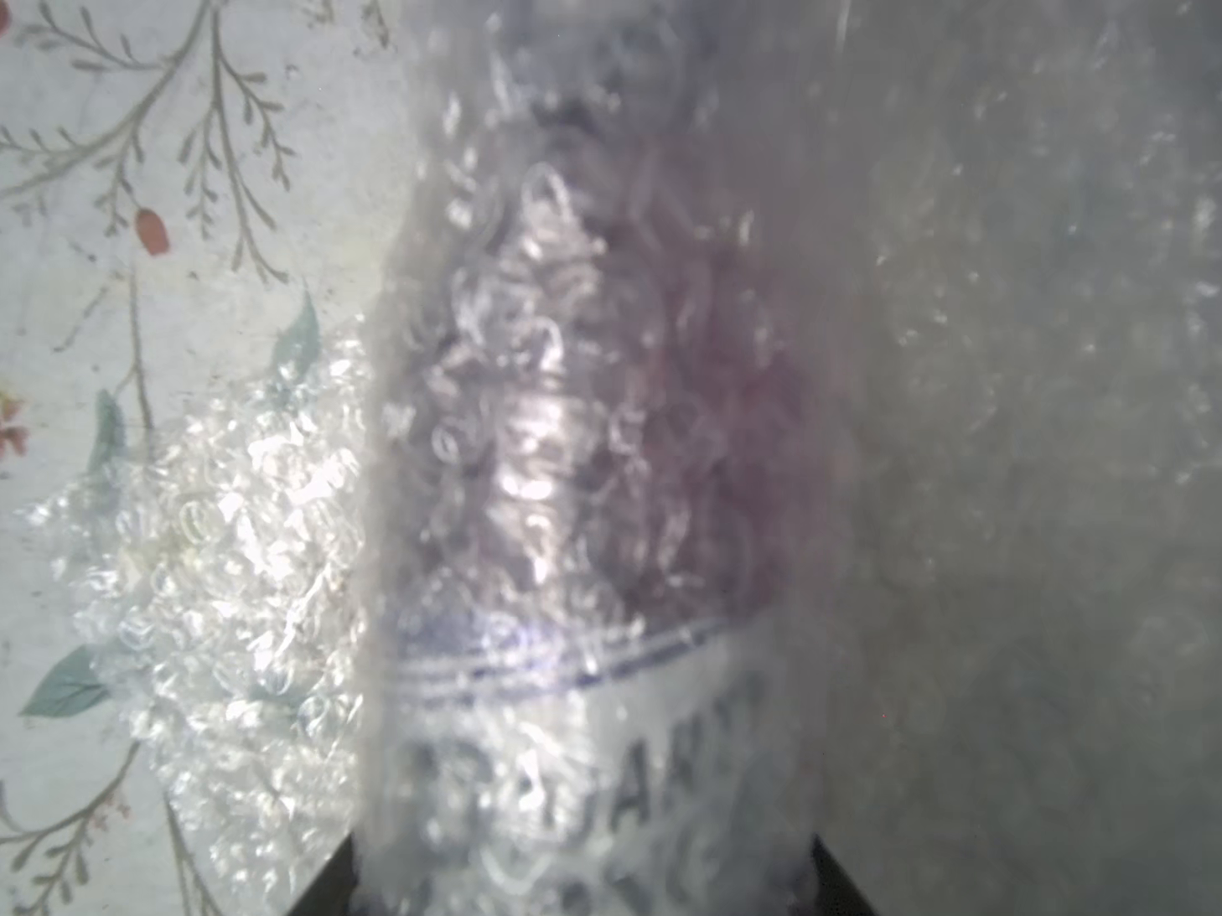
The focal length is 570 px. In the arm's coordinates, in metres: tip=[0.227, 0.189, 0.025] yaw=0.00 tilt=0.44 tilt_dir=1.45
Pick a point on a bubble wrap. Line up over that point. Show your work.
Bubble wrap: pixel (206, 539)
Going straight down, the gripper lands at: (586, 761)
Error right in the image ≈ -0.073 m
Error up in the image ≈ 0.041 m
Image right, in the arm's axes = (cos(yaw), sin(yaw)) = (cos(0.00), sin(0.00)) = (1.000, 0.000)
Image up, in the arm's axes = (-sin(yaw), cos(yaw)) = (0.000, 1.000)
Move = error right * image right + error up * image up = -0.073 * (1.000, 0.000) + 0.041 * (0.000, 1.000) = (-0.073, 0.041) m
Goal = tip + move = (0.227, 0.189) + (-0.073, 0.041) = (0.154, 0.230) m
Length of the move = sqrt((-0.073)^2 + 0.041^2) = 0.084 m
Already lined up (within 0.02 m)? 0.084 >= 0.02, so no
